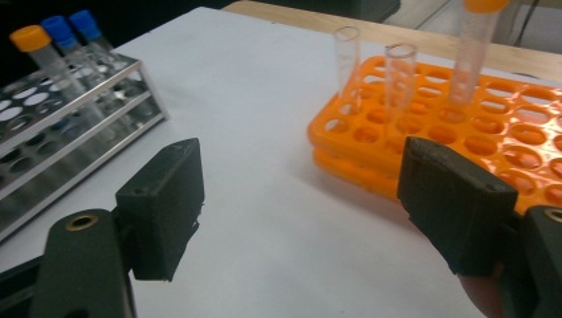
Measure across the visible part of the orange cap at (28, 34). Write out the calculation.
True size ≈ 1.8 cm
Endpoints: (26, 26), (34, 49)
Size in pixels = √((34 - 26)² + (49 - 26)²) = 24 px
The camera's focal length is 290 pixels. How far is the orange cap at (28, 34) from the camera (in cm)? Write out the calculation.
Depth = focal length × true size / size in pixels = 290 × 1.8 / 24 = 21.8 cm
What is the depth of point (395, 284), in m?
0.179
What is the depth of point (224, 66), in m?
0.399
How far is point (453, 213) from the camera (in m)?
0.075
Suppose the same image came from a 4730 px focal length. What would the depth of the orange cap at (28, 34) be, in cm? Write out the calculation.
Depth = focal length × true size / size in pixels = 4730 × 1.8 / 24 = 354.8 cm
